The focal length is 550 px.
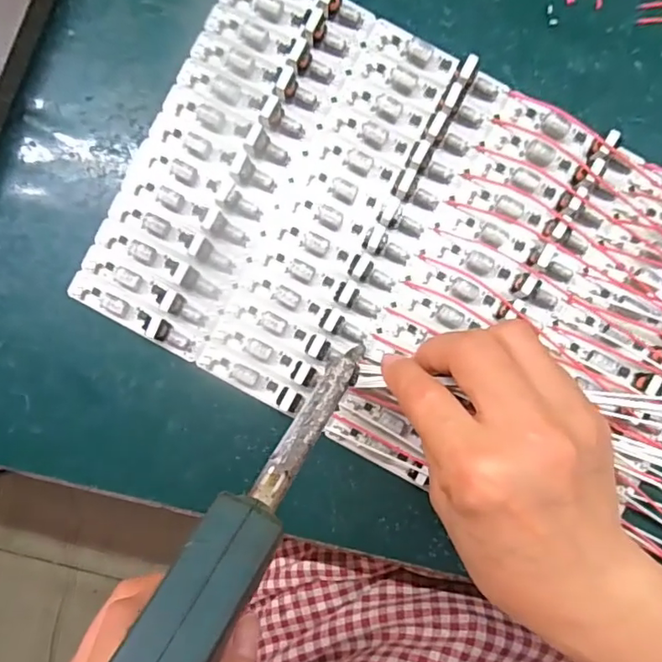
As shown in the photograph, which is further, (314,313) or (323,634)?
(323,634)

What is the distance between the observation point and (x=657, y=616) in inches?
8.22

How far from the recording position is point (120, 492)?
0.907 ft

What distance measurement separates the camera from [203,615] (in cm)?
16.1

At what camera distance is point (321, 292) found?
28.3 centimetres

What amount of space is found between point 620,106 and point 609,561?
8.66 inches

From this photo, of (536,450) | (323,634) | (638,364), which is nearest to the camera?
(536,450)

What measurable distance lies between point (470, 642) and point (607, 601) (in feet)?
0.426

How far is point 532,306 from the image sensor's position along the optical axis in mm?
285

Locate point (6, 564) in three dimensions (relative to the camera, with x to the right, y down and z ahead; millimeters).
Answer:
(-613, 442, 960)

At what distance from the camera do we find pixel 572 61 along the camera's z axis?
30.0 centimetres

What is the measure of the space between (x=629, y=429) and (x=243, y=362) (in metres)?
0.194

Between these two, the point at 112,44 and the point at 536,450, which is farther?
the point at 112,44

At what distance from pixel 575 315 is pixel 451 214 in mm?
79

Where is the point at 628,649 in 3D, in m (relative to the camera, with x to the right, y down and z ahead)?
(0.114, 0.124, 0.204)

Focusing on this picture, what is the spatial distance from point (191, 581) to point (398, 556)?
0.137 meters

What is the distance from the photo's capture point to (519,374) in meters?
0.209

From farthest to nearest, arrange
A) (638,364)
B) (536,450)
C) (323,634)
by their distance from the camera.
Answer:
(323,634), (638,364), (536,450)

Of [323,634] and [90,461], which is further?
[323,634]

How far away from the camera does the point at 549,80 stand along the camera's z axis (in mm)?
298

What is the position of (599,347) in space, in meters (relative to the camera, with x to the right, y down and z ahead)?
(0.130, 0.011, 0.278)

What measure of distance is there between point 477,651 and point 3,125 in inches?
14.90

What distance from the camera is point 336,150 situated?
28.9 centimetres
